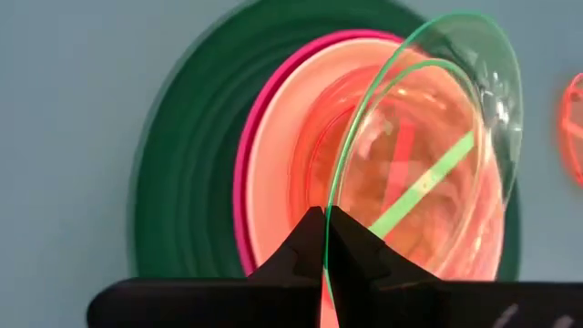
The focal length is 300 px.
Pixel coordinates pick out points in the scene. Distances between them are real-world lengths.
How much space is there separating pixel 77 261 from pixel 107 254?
1.1cm

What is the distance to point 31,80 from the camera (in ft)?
0.407

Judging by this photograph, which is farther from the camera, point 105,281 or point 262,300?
point 105,281

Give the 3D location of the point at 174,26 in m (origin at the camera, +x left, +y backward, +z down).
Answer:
(0.063, -0.153, -0.073)

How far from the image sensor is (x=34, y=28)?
0.126 meters

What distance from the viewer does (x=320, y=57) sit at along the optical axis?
0.153 m

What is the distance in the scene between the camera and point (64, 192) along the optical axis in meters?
0.125

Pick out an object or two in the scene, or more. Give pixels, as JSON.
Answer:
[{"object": "small translucent green plastic plate", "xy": [428, 147]}]

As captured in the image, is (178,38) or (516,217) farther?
(516,217)

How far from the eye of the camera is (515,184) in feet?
0.926

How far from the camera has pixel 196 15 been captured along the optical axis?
0.159 metres

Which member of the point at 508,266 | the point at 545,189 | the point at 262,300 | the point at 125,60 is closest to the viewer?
the point at 262,300

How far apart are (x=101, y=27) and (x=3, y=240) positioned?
0.328ft

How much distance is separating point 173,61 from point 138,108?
0.101 ft

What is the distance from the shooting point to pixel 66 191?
0.412ft

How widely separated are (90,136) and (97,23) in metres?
0.054

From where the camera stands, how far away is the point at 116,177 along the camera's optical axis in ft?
0.443

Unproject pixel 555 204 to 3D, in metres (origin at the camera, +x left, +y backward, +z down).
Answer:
(-0.279, -0.312, 0.040)
